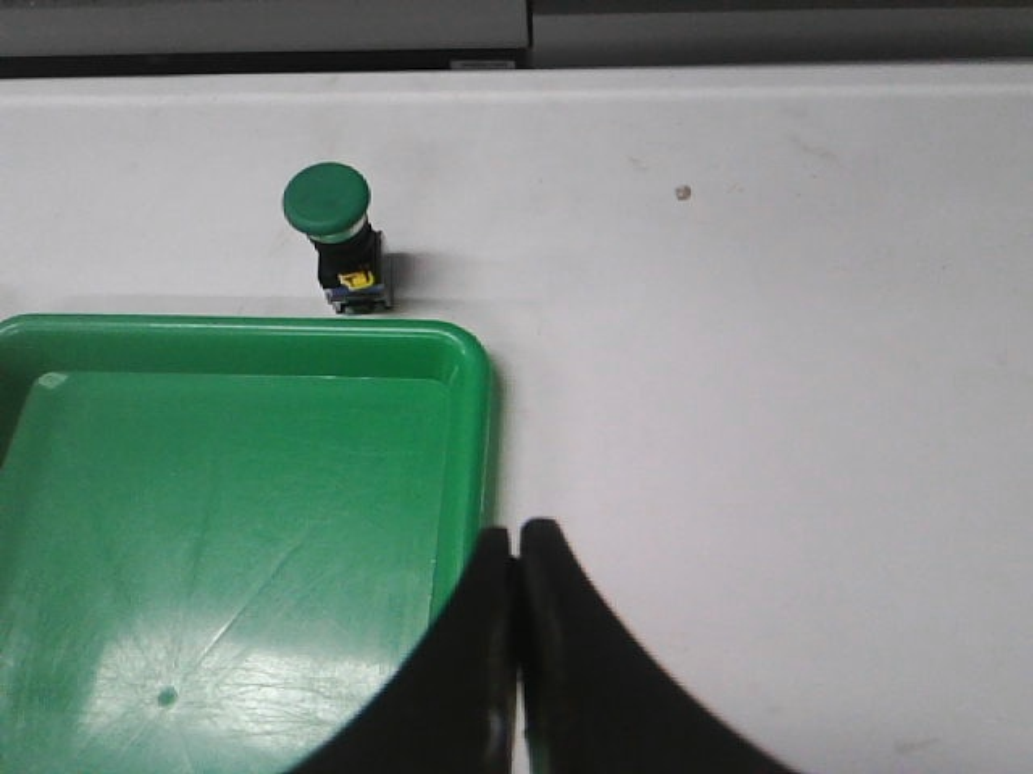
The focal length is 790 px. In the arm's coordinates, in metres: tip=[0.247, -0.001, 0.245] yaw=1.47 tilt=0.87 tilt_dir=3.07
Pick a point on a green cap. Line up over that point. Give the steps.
Green cap: at (328, 194)
Spot straight below the gripper: (554, 733)
Gap right in the image: about -0.088 m
Gap up in the image: about 0.208 m
Image right, in the arm's axes = (cos(yaw), sin(yaw)) = (cos(1.47), sin(1.47)) = (0.101, 0.995)
Image up, in the arm's axes = (-sin(yaw), cos(yaw)) = (-0.995, 0.101)
Move = gap right * image right + gap up * image up = -0.088 * (0.101, 0.995) + 0.208 * (-0.995, 0.101) = (-0.216, -0.067) m
Goal = tip + move = (0.247, -0.001) + (-0.216, -0.067) = (0.031, -0.068) m
Distance to move = sqrt((-0.216)^2 + (-0.067)^2) = 0.226 m
Lined up before moving (within 0.02 m)? 0.226 >= 0.02, so no
